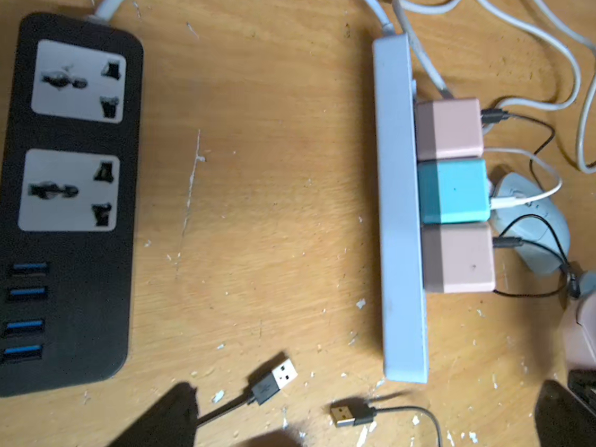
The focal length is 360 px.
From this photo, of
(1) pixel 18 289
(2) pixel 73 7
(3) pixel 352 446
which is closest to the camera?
(1) pixel 18 289

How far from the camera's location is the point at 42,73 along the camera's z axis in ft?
0.58

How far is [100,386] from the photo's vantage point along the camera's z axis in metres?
0.20

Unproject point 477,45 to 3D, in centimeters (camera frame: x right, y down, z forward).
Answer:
(18.8, -17.5, 33.7)

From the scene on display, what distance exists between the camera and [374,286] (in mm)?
260

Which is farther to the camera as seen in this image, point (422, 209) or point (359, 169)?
point (359, 169)

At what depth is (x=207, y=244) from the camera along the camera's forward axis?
0.734 feet

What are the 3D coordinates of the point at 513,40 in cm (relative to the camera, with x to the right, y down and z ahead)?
(24.7, -19.7, 36.3)

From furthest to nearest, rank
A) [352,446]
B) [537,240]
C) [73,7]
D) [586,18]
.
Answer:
[586,18], [537,240], [352,446], [73,7]

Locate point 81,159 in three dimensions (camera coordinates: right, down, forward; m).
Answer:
(-0.095, -0.028, 0.179)

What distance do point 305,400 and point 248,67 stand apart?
0.21 meters

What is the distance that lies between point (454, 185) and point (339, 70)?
4.86 inches

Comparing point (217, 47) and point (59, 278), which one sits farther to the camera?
point (217, 47)

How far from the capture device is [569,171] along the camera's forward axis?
37.3 centimetres

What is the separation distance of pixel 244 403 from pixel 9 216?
5.61 inches

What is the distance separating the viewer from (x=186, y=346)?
215 millimetres

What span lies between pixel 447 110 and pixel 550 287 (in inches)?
9.25

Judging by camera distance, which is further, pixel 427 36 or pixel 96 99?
pixel 427 36

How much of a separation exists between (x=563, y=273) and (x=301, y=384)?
0.30 meters

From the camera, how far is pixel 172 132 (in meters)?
0.22

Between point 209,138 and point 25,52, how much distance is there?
0.288 ft

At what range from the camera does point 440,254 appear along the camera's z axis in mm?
218

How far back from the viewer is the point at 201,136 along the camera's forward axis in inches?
9.01
